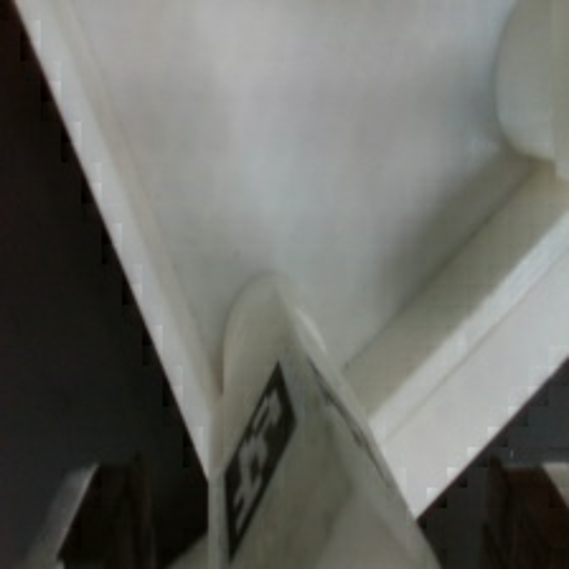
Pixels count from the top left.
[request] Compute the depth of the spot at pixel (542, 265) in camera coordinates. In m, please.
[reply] 0.130 meters
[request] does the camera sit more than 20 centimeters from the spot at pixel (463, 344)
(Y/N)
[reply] N
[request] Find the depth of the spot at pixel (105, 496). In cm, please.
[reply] 7.4 centimeters
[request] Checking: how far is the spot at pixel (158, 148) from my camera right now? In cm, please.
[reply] 13.0 centimeters
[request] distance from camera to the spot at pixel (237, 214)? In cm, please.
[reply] 13.7 centimeters
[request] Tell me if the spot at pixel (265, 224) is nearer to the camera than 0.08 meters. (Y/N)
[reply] N
